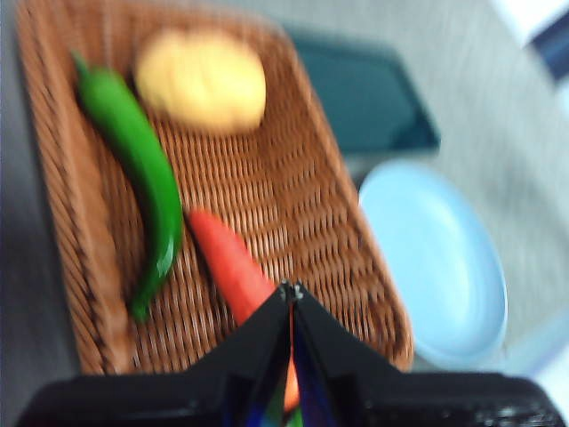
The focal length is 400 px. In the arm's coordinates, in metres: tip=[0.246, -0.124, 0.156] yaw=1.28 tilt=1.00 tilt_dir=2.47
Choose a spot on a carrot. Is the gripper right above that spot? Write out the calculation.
Carrot: at (245, 288)
Where the gripper would land: (171, 368)
Gap right in the picture ≈ 0.028 m
Gap up in the picture ≈ 0.041 m
Picture right, in the arm's axes = (cos(yaw), sin(yaw)) = (cos(1.28), sin(1.28)) = (0.287, 0.958)
Picture up, in the arm's axes = (-sin(yaw), cos(yaw)) = (-0.958, 0.287)
Move = gap right × picture right + gap up × picture up = 0.028 × (0.287, 0.958) + 0.041 × (-0.958, 0.287) = (-0.031, 0.039) m
Target = tip + move = (0.246, -0.124) + (-0.031, 0.039) = (0.215, -0.085) m
Distance to move = √((-0.031)² + 0.039²) = 0.050 m
Lined up (within 0.02 m)? 0.050 ≥ 0.02, so no
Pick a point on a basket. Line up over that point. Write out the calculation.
Basket: at (277, 182)
Where the gripper would land: (171, 368)
Gap right in the picture ≈ 0.060 m
Gap up in the picture ≈ 0.143 m
Picture right, in the arm's axes = (cos(yaw), sin(yaw)) = (cos(1.28), sin(1.28)) = (0.287, 0.958)
Picture up, in the arm's axes = (-sin(yaw), cos(yaw)) = (-0.958, 0.287)
Move = gap right × picture right + gap up × picture up = 0.060 × (0.287, 0.958) + 0.143 × (-0.958, 0.287) = (-0.120, 0.099) m
Target = tip + move = (0.246, -0.124) + (-0.120, 0.099) = (0.126, -0.025) m
Distance to move = √((-0.120)² + 0.099²) = 0.156 m
Lined up to begin with (within 0.02 m)? 0.156 ≥ 0.02, so no
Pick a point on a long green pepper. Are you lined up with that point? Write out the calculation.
Long green pepper: at (111, 106)
Where the gripper would land: (171, 368)
Gap right in the picture ≈ -0.069 m
Gap up in the picture ≈ 0.143 m
Picture right, in the arm's axes = (cos(yaw), sin(yaw)) = (cos(1.28), sin(1.28)) = (0.287, 0.958)
Picture up, in the arm's axes = (-sin(yaw), cos(yaw)) = (-0.958, 0.287)
Move = gap right × picture right + gap up × picture up = -0.069 × (0.287, 0.958) + 0.143 × (-0.958, 0.287) = (-0.157, -0.025) m
Target = tip + move = (0.246, -0.124) + (-0.157, -0.025) = (0.089, -0.149) m
Distance to move = √((-0.157)² + (-0.025)²) = 0.159 m
Lined up (within 0.02 m)? 0.159 ≥ 0.02, so no
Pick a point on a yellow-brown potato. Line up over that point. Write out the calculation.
Yellow-brown potato: at (200, 76)
Where the gripper would land: (171, 368)
Gap right in the picture ≈ -0.023 m (as if seen from straight overhead; perspective puts the point's pixel right of the landing spot)
Gap up in the picture ≈ 0.172 m
Picture right, in the arm's axes = (cos(yaw), sin(yaw)) = (cos(1.28), sin(1.28)) = (0.287, 0.958)
Picture up, in the arm's axes = (-sin(yaw), cos(yaw)) = (-0.958, 0.287)
Move = gap right × picture right + gap up × picture up = -0.023 × (0.287, 0.958) + 0.172 × (-0.958, 0.287) = (-0.171, 0.027) m
Target = tip + move = (0.246, -0.124) + (-0.171, 0.027) = (0.075, -0.097) m
Distance to move = √((-0.171)² + 0.027²) = 0.173 m
Lined up to begin with (within 0.02 m)? 0.173 ≥ 0.02, so no
